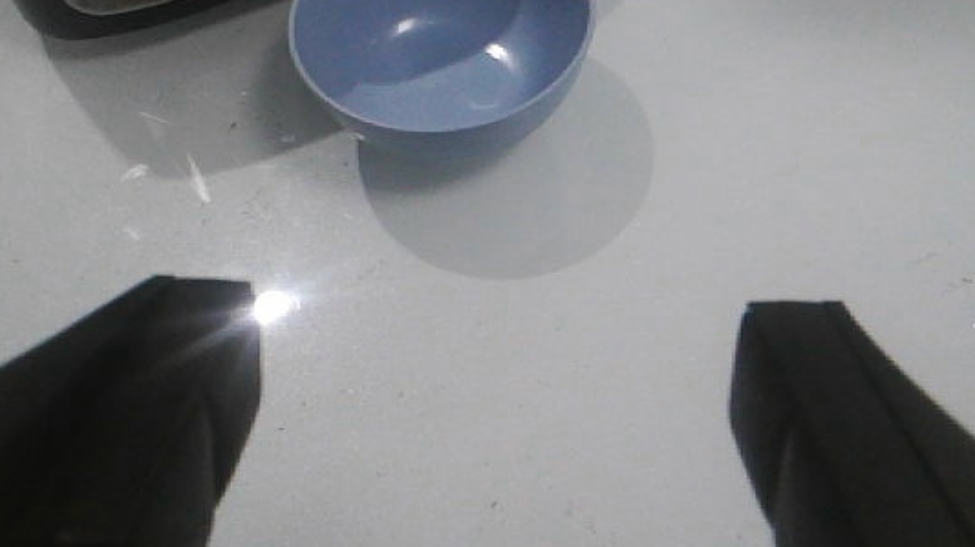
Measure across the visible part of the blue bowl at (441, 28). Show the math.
True size: about 13.0 cm
Edge pixels: (289, 33), (589, 33)
Size in the image = 589 - 289 = 300 px
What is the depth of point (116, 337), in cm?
9.3
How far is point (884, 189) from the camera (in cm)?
39.1
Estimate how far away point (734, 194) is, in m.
0.39
